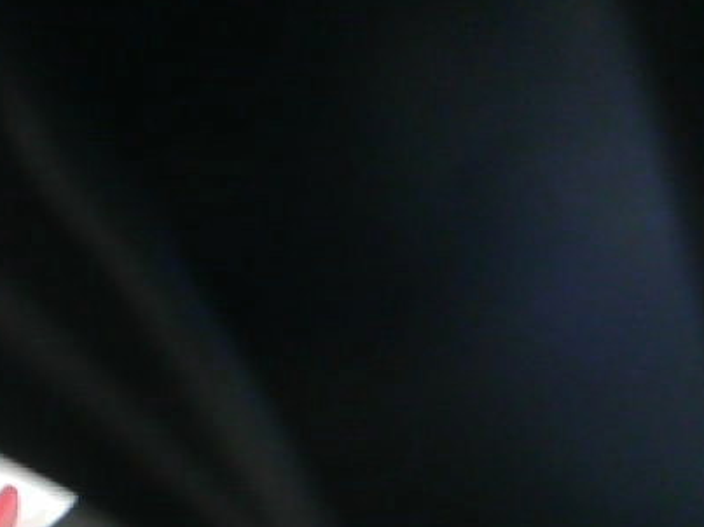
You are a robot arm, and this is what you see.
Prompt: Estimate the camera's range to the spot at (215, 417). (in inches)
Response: 3.2

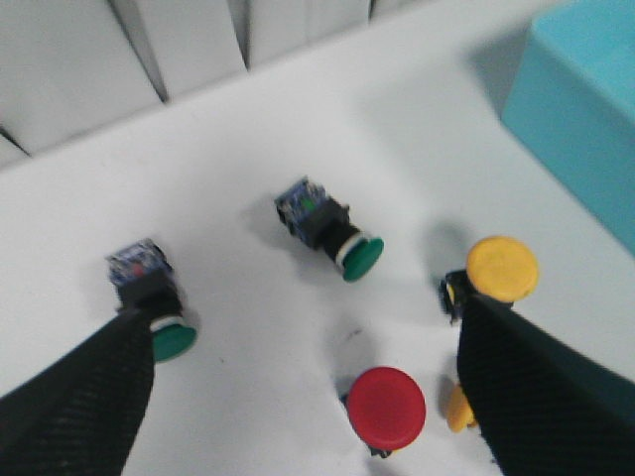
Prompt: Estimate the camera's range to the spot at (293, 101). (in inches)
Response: 15.7

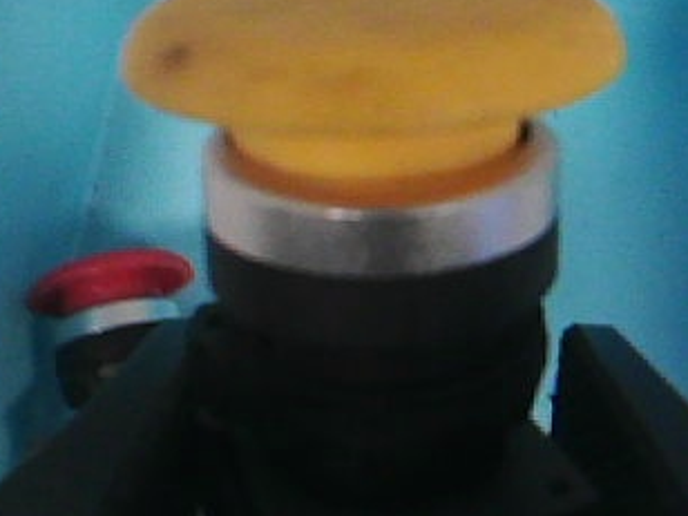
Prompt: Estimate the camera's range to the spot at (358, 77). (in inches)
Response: 3.3

